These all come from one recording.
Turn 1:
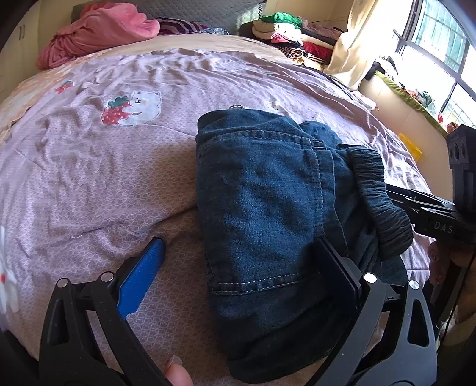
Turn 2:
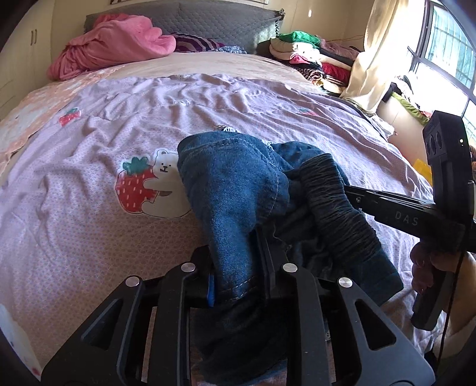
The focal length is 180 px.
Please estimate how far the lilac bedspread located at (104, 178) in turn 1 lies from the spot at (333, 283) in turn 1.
That's roughly 18.1 cm.

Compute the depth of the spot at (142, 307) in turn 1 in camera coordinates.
Maybe 8.4 cm.

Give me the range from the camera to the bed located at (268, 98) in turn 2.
I'd say 43.3 cm.

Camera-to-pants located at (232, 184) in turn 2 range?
Its depth is about 10.8 cm.

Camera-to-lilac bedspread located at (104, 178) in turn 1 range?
About 12.8 cm.

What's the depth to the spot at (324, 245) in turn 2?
Somewhere near 11.9 cm.

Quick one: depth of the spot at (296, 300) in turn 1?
Around 8.1 cm.

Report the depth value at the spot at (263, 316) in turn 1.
About 7.4 cm from the camera.

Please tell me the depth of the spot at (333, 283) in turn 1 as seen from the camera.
Approximately 7.5 cm.

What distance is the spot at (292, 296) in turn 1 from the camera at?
Close to 8.1 cm.

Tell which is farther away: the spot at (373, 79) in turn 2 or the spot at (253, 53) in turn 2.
I think the spot at (253, 53) in turn 2.

